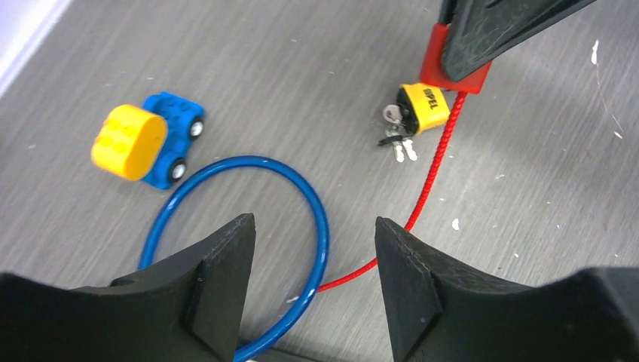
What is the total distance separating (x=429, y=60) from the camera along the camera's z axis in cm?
17.4

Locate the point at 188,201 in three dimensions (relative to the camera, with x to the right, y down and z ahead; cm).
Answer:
(-13.8, 2.1, 34.1)

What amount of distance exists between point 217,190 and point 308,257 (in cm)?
11.8

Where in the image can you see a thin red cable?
[435, 162]

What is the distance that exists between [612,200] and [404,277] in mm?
335

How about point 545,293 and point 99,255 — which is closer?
point 545,293

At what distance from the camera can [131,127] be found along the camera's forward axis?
274 mm

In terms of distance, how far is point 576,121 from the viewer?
0.33 meters

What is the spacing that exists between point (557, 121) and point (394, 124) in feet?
0.55

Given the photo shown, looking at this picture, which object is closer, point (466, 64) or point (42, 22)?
point (466, 64)

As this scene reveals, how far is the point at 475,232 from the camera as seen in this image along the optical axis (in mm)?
316

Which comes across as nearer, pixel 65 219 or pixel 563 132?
pixel 563 132

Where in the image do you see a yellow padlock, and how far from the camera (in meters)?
[426, 107], 0.310 meters

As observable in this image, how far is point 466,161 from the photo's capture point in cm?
32.7

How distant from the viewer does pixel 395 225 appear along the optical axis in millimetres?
125

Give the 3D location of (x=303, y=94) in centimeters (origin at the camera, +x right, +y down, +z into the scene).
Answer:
(-1.7, -9.4, 35.0)

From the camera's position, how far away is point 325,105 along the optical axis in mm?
347

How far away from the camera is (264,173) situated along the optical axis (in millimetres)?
340

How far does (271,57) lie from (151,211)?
21.0 cm
